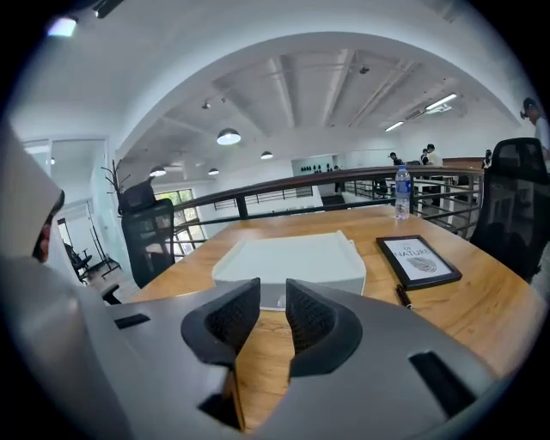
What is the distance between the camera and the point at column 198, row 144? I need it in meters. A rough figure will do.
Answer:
4.5
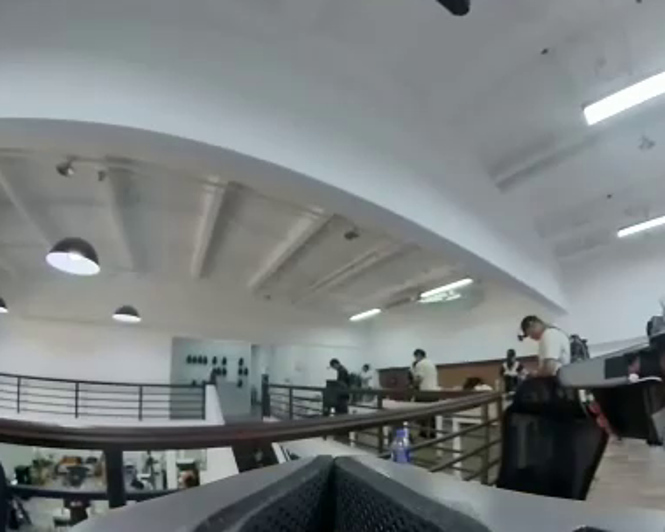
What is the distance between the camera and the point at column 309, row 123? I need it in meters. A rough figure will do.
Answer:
1.6
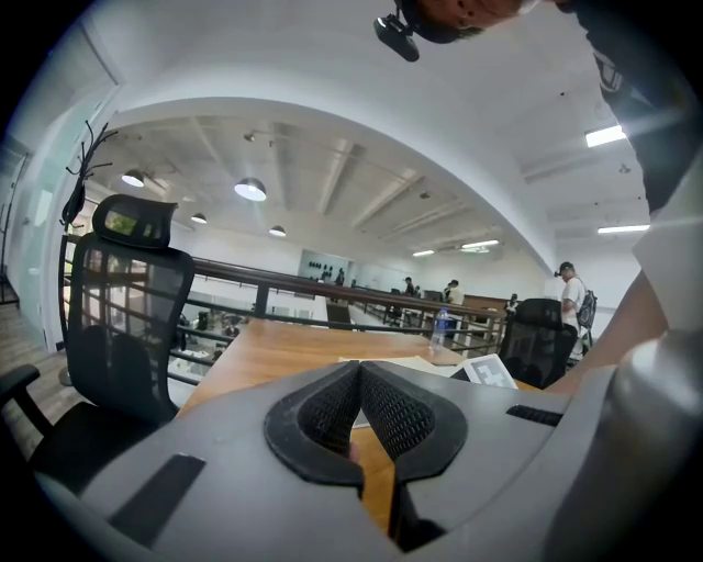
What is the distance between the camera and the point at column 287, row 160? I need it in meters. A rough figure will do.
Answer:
3.5
